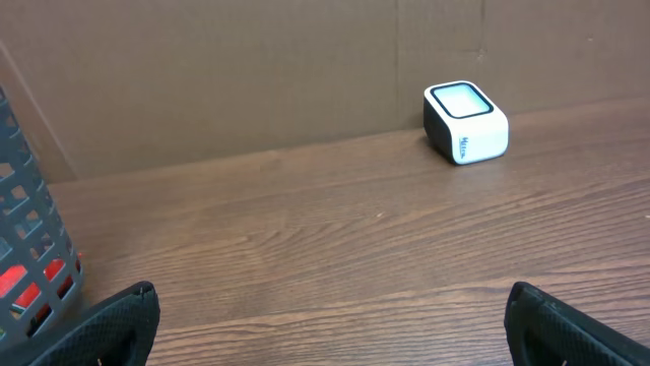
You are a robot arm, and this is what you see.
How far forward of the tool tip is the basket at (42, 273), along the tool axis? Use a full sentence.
Moving straight along its axis, the tool tip reaches the level of the basket at (42, 273) after 132 millimetres.
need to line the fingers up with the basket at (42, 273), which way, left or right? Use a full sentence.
To reach the basket at (42, 273), the hand has to go left.
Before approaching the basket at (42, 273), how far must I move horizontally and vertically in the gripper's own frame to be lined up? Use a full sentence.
Move the gripper 227 millimetres to the left and 108 millimetres down.
